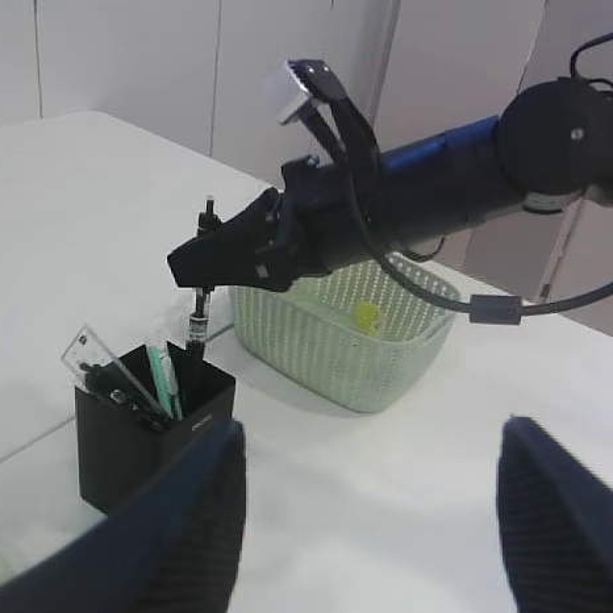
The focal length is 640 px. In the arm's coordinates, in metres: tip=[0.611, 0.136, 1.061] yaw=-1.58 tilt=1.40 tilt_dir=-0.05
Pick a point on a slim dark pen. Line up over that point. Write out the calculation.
Slim dark pen: pixel (199, 322)
Going straight down, the gripper lands: below the picture
Gap right in the picture ~ -0.081 m
Gap up in the picture ~ 0.291 m
Picture right, in the arm's axes = (cos(yaw), sin(yaw)) = (cos(-1.58), sin(-1.58)) = (-0.009, -1.000)
Picture up, in the arm's axes = (-sin(yaw), cos(yaw)) = (1.000, -0.009)
Move = gap right * picture right + gap up * picture up = -0.081 * (-0.009, -1.000) + 0.291 * (1.000, -0.009) = (0.292, 0.078) m
Goal = tip + move = (0.611, 0.136) + (0.292, 0.078) = (0.903, 0.214) m
Length of the move = sqrt(0.292**2 + 0.078**2) = 0.302 m
Already lined up (within 0.02 m)? 0.302 >= 0.02, so no
